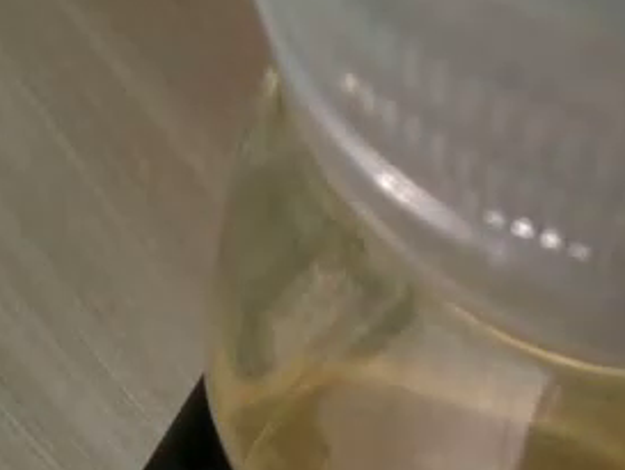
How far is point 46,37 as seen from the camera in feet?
1.514

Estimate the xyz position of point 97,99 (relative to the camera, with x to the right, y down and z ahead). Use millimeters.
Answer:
(-118, -76, 458)

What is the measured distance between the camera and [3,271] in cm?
40.0

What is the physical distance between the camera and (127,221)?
1.428 feet

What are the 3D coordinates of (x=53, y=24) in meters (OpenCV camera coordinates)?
(-0.143, -0.119, 0.467)

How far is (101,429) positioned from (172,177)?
5.83 inches

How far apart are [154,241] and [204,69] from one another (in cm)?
12.3

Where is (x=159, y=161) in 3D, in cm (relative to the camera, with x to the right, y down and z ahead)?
(-8.5, -4.1, 45.6)

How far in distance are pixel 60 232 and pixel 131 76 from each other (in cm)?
10.9

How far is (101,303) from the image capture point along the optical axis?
411 mm

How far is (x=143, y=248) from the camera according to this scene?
1.417 feet

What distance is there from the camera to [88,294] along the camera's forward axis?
0.411 meters

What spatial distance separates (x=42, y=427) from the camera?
379 millimetres

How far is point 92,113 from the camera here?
453 mm

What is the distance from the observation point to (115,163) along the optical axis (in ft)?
1.465
